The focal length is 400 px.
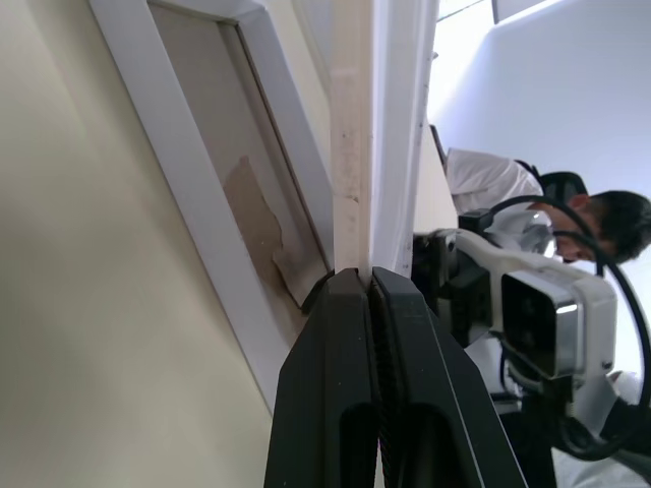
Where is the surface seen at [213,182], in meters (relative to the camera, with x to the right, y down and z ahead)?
(-0.042, -0.024, 0.149)

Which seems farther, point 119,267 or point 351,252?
point 119,267

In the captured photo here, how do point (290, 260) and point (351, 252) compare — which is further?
point (290, 260)

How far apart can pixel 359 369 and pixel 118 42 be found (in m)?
0.141

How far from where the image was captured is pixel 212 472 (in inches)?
5.26

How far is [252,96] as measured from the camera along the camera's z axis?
21.3 cm

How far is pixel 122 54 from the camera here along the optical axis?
0.138m

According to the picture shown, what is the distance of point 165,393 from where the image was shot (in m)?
0.126

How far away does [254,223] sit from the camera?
0.188m

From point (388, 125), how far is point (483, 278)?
13.9 cm

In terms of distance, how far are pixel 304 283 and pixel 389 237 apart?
0.110 m

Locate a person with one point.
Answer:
[610, 218]

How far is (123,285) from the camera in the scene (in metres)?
0.123

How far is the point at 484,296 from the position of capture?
0.704 ft

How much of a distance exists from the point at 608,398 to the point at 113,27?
267 millimetres

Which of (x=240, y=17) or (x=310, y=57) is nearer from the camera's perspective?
(x=240, y=17)

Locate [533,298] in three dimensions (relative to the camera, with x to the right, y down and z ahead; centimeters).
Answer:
(9.7, 2.4, 18.6)

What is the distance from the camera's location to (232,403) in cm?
15.1
